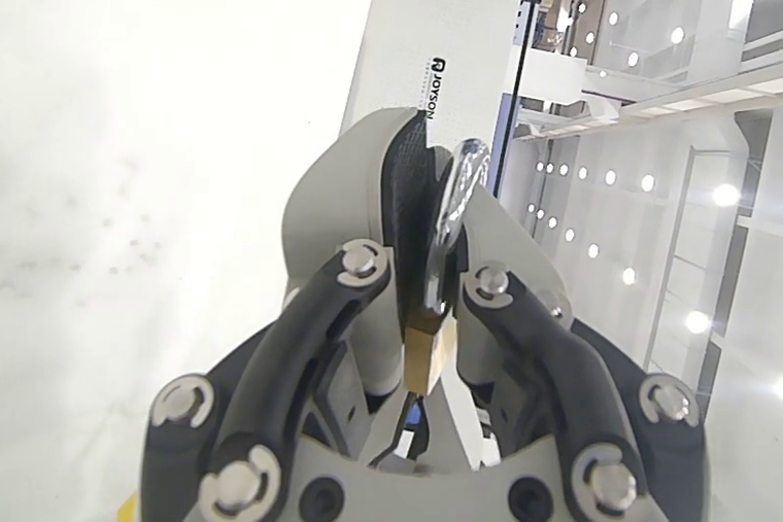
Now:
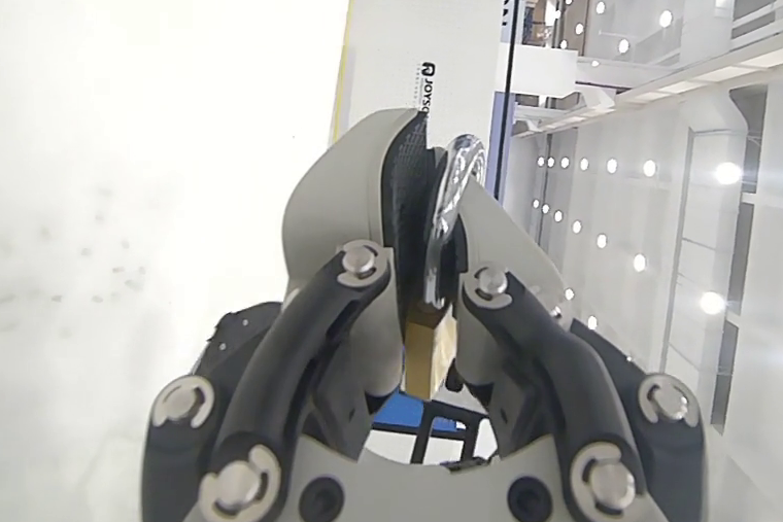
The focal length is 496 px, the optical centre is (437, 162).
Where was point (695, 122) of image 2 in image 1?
[698, 140]
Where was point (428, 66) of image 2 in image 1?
[438, 61]
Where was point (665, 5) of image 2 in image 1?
[678, 22]
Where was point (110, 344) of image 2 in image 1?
[121, 317]
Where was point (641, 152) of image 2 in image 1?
[640, 166]
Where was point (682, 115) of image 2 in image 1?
[685, 133]
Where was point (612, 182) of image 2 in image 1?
[609, 194]
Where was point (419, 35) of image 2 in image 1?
[432, 30]
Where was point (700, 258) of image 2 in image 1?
[689, 277]
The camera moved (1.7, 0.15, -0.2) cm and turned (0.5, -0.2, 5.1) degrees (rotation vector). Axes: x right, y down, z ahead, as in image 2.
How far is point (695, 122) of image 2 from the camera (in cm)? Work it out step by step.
Same point in image 1: (698, 140)
Lens distortion: small
Corrected for the turn = (698, 140) rotated by (-0.5, 0.2, -5.1) degrees = (697, 121)
Shift in x = 697 - 695 = 2 px, too small to triangulate
Depth ≈ 507.4 cm
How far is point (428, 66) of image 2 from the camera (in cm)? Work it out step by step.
Same point in image 1: (438, 61)
Lens distortion: small
Corrected for the turn = (438, 61) rotated by (-0.5, 0.2, -5.1) degrees = (431, 66)
Shift in x = 431 - 428 = 3 px, too small to triangulate
Depth ≈ 306.4 cm
